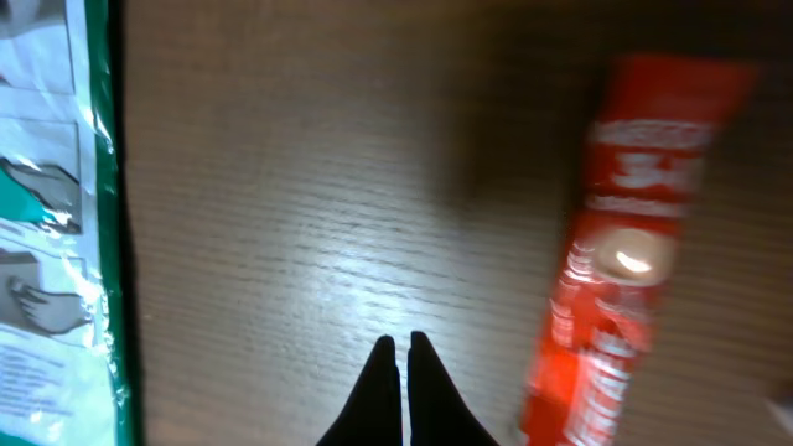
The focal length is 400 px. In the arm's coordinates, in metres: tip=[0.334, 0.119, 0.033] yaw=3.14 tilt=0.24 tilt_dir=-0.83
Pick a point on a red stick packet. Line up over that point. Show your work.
Red stick packet: at (675, 94)
Spot straight below the gripper: (414, 291)
Gap right in the image ≈ 0.066 m
Gap up in the image ≈ 0.063 m
Image right, in the arm's axes = (cos(yaw), sin(yaw)) = (cos(3.14), sin(3.14)) = (-1.000, 0.002)
Image up, in the arm's axes = (-sin(yaw), cos(yaw)) = (-0.002, -1.000)
Move = gap right * image right + gap up * image up = 0.066 * (-1.000, 0.002) + 0.063 * (-0.002, -1.000) = (-0.066, -0.063) m
Target = tip + move = (0.334, 0.119) + (-0.066, -0.063) = (0.268, 0.056) m
Length of the move = sqrt((-0.066)^2 + (-0.063)^2) = 0.091 m
Lined up to begin with (within 0.02 m)? 0.091 >= 0.02, so no
